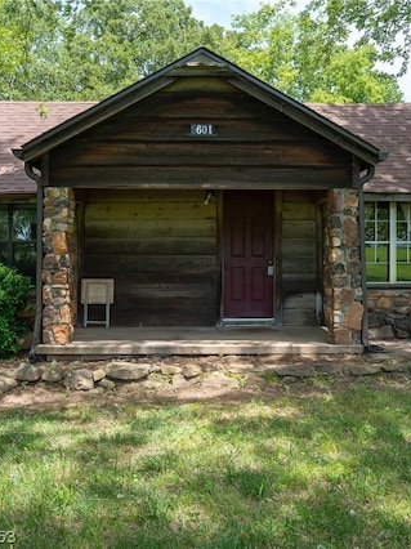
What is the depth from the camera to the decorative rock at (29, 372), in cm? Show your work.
Opposite edges: (14, 372), (41, 372)
Real size parallel to the image plane ≈ 33.8 cm
Size in the image = 41 - 14 = 27 px
Focal length ≈ 520 px
Distance from the camera = focal length · real size / size in the image = 520 · 33.8 / 27 = 651.0 cm
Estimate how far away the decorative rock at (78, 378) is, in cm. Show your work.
Opposite edges: (63, 380), (94, 380)
Real size parallel to the image plane ≈ 37.1 cm
Size in the image = 94 - 63 = 31 px
Distance from the camera = focal length · real size / size in the image = 520 · 37.1 / 31 = 622.3 cm
